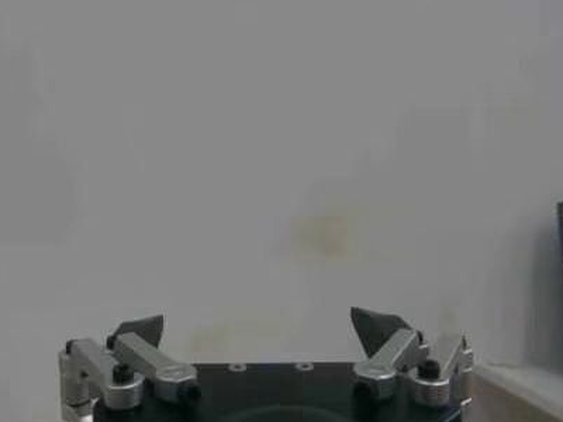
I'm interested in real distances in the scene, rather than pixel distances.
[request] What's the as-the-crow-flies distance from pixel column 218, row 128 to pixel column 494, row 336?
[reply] 546 millimetres
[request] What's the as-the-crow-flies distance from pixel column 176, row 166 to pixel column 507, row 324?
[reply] 579 millimetres
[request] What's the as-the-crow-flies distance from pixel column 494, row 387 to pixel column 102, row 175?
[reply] 658 millimetres
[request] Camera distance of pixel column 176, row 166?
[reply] 693 millimetres
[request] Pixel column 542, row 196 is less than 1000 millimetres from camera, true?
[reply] Yep
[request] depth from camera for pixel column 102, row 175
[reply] 672 millimetres
